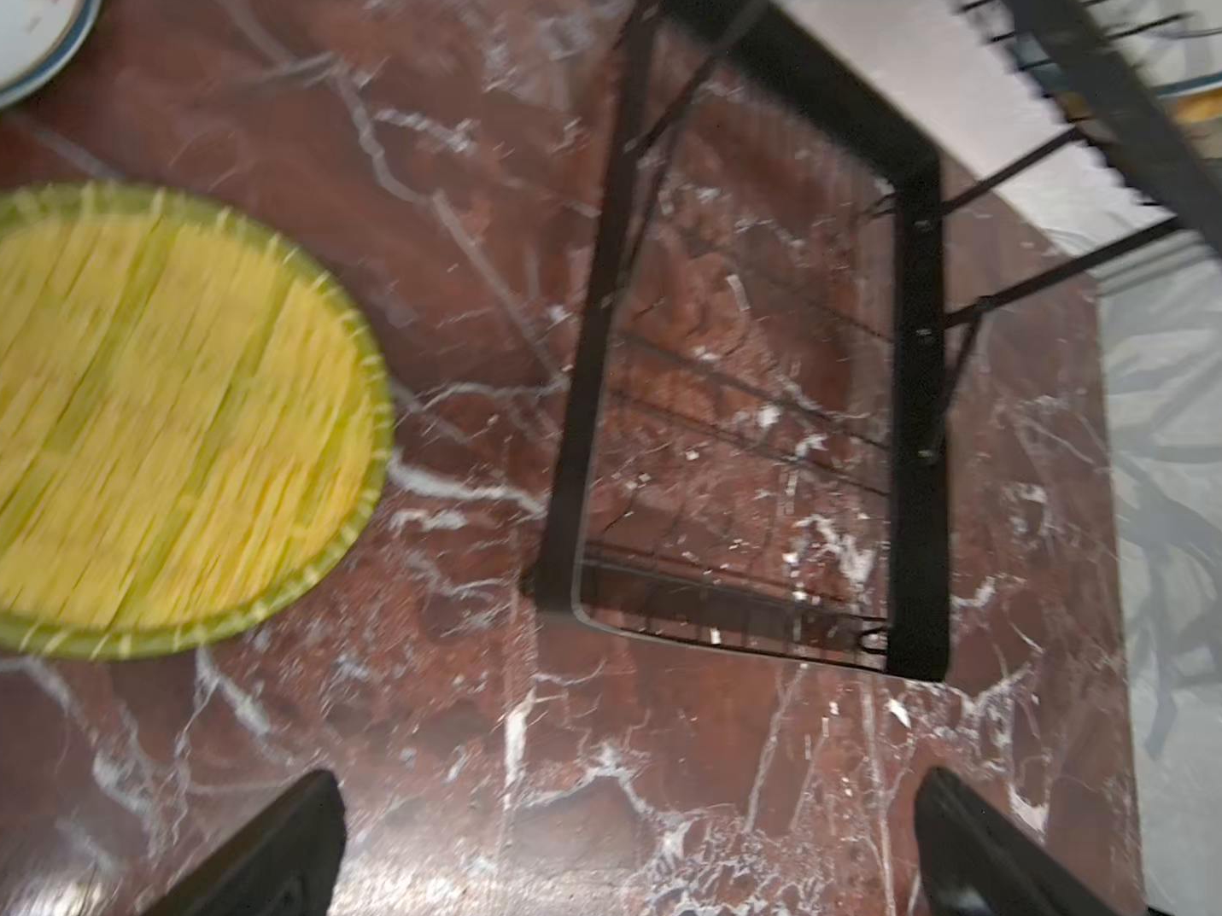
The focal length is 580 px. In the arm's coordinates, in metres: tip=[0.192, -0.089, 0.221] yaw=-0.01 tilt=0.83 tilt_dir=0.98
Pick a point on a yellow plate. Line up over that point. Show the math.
Yellow plate: at (103, 419)
Going straight down, the gripper lands at: (395, 666)
Gap right in the picture ≈ -0.121 m
Gap up in the picture ≈ 0.098 m
Picture right, in the arm's axes = (cos(yaw), sin(yaw)) = (cos(-0.01), sin(-0.01)) = (1.000, -0.010)
Picture up, in the arm's axes = (-sin(yaw), cos(yaw)) = (0.010, 1.000)
Move = gap right × picture right + gap up × picture up = -0.121 × (1.000, -0.010) + 0.098 × (0.010, 1.000) = (-0.120, 0.099) m
New position = tip + move = (0.192, -0.089) + (-0.120, 0.099) = (0.072, 0.010) m
Distance to move = √((-0.120)² + 0.099²) = 0.156 m
Lined up before moving (within 0.02 m)? 0.156 ≥ 0.02, so no
